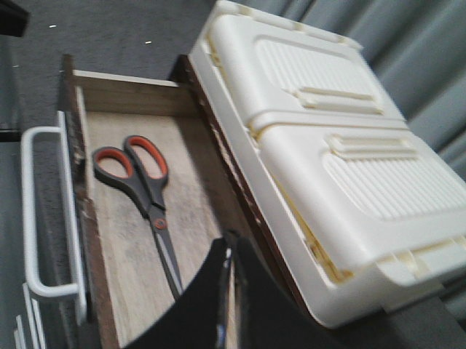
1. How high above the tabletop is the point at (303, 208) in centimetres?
23.8 cm
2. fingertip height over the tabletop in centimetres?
31.0 cm
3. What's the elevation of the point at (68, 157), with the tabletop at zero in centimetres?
15.6 cm
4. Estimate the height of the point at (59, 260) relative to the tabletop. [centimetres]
0.0 cm
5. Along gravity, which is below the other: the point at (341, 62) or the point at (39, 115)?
the point at (39, 115)
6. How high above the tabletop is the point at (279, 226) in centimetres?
20.9 cm
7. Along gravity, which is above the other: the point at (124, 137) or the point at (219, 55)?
the point at (219, 55)
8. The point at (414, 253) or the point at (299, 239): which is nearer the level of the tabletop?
the point at (299, 239)
